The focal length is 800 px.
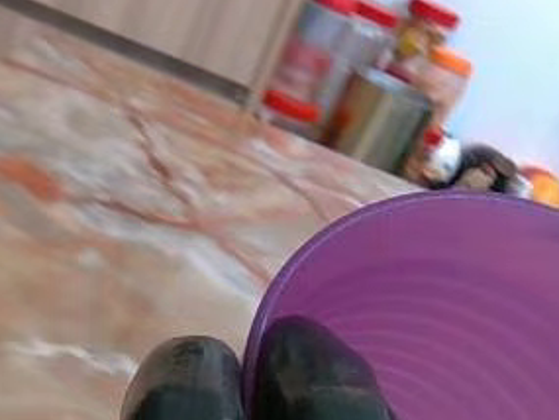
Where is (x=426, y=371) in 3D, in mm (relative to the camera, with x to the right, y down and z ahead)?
(24, 27, 134)

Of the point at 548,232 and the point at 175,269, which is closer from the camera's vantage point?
the point at 548,232

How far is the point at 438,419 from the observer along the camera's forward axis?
0.134m

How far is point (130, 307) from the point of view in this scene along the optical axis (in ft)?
1.376

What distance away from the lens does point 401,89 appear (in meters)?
1.262

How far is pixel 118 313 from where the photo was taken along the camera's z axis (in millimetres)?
410

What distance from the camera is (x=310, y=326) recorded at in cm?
9.2

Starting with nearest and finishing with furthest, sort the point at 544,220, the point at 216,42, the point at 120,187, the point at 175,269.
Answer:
the point at 544,220 < the point at 175,269 < the point at 120,187 < the point at 216,42

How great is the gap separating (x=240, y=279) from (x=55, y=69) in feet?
1.132

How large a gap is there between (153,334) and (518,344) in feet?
0.974

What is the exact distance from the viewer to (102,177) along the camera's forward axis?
0.560 m

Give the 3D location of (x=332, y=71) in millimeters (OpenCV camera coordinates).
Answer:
(76, -206, 1268)

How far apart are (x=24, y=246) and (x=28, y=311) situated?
2.52 inches

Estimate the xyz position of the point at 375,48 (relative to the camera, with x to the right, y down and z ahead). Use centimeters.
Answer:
(14.4, -24.7, 131.3)

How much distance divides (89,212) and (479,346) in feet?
1.313

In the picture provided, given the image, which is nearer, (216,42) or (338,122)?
(216,42)

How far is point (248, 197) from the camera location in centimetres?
65.7

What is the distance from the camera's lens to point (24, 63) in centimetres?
72.2

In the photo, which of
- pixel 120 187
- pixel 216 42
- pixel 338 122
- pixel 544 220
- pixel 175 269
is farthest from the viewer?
pixel 338 122

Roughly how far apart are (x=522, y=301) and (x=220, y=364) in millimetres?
64

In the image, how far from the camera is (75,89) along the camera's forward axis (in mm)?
722
